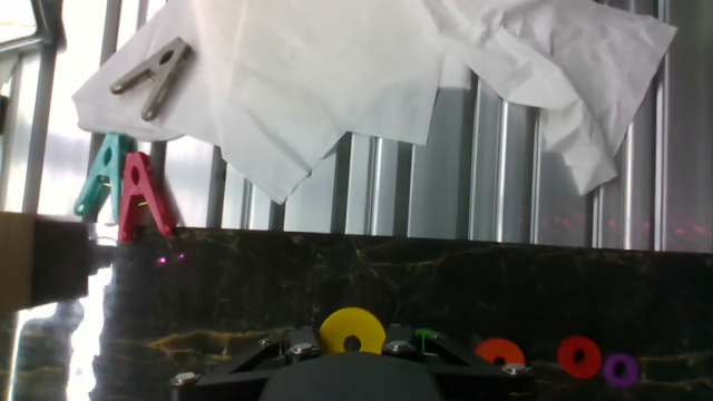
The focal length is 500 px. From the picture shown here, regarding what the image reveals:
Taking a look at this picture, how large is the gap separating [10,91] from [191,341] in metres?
0.202

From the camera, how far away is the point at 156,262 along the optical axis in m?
0.319

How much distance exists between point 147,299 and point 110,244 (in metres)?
0.042

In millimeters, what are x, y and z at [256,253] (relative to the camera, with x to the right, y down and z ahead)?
(-65, 36, 318)

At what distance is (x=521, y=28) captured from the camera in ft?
1.048

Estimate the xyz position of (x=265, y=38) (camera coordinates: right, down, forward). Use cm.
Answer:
(-6.1, -10.2, 32.6)

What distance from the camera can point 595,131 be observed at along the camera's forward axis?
0.991ft

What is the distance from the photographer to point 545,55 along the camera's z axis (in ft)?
1.020

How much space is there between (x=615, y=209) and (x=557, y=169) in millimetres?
43

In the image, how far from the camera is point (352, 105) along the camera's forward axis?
0.323 m

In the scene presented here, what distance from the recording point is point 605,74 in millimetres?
323

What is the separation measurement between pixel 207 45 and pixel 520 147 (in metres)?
0.212

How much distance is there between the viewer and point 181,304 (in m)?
0.316

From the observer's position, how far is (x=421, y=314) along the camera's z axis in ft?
1.027

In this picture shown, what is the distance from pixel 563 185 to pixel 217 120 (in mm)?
224

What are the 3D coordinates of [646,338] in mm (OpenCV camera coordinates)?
(175, 87, 309)

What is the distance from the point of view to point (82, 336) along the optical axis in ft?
1.035

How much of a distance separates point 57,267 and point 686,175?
0.402m
